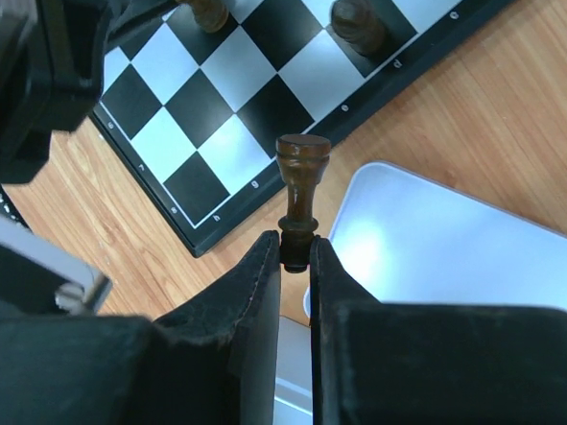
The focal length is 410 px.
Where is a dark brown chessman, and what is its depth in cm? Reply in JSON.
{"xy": [303, 149], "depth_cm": 12.8}
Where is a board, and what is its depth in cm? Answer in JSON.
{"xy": [207, 93], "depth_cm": 22.2}
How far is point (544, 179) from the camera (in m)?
0.199
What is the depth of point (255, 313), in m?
0.079
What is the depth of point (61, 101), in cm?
9.8
